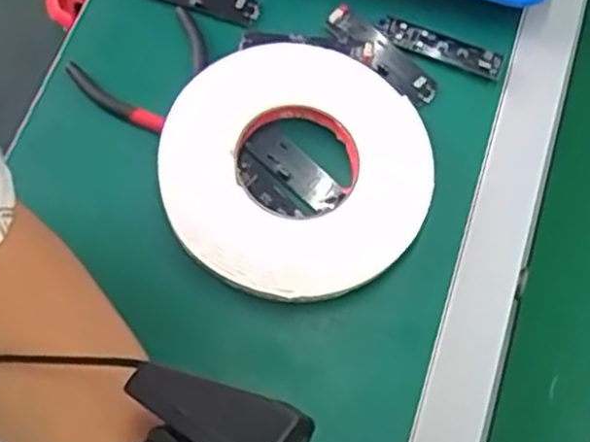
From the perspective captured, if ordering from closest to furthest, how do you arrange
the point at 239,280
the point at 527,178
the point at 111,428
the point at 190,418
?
the point at 190,418 → the point at 111,428 → the point at 239,280 → the point at 527,178

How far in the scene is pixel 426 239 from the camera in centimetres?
49.9

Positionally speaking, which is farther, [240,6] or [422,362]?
[240,6]

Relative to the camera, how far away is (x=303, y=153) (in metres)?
0.506

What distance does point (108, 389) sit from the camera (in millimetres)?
330

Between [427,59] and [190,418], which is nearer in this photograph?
[190,418]

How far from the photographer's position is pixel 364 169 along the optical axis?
1.602 feet

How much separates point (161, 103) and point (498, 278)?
249mm

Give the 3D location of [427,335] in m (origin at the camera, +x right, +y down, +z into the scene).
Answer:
(0.083, 0.072, 0.471)

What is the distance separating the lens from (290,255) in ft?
1.507

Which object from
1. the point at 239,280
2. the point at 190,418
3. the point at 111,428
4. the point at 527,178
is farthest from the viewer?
the point at 527,178

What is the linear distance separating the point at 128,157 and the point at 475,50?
250 mm

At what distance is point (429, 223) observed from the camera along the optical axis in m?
0.503

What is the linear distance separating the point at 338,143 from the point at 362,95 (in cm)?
3.5

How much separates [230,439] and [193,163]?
0.236m

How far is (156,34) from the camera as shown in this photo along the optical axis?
53.7 centimetres

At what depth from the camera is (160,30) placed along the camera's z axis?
0.538m

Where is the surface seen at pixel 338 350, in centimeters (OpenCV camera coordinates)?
(2.8, 8.1, 47.4)

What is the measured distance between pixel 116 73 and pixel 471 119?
0.242 metres

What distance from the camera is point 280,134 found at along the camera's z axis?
0.509 meters

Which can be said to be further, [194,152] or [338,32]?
[338,32]

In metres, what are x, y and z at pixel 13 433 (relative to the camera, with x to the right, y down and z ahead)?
(-0.130, 0.099, 0.367)

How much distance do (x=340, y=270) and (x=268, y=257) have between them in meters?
0.044
